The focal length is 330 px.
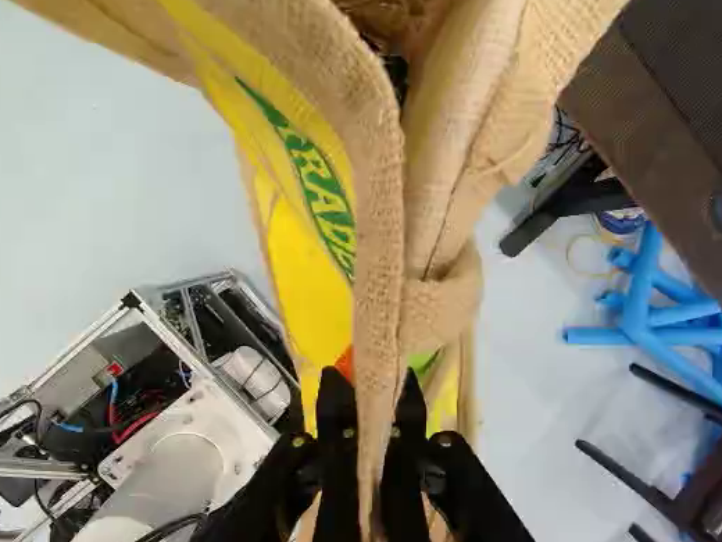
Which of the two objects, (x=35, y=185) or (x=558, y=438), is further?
(x=558, y=438)

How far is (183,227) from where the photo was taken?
1.070 metres

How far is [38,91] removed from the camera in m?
1.003

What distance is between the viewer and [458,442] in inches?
4.58

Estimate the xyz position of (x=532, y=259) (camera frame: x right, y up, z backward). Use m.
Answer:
(0.608, 0.039, -1.166)

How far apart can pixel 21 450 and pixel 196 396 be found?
0.371m

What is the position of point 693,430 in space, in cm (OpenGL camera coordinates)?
(141.4, -67.2, -127.9)

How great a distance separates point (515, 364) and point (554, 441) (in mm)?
380

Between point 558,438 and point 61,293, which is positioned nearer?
point 61,293

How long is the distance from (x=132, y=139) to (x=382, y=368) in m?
1.223

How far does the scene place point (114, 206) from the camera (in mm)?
1048

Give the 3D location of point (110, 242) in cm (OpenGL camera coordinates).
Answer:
(-77.4, 8.4, -105.5)

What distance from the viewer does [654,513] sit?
1.295 meters

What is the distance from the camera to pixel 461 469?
0.107 meters

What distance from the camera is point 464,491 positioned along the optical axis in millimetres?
99

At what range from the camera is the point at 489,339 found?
3.875ft

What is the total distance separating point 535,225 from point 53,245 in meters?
1.531

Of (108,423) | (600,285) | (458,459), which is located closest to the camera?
(458,459)

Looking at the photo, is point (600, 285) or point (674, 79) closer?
point (674, 79)

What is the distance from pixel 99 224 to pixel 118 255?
10.4 cm

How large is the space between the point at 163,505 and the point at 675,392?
4.873 ft

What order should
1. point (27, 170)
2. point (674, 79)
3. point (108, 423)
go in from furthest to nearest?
point (27, 170), point (108, 423), point (674, 79)

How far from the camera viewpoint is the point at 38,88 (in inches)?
39.47
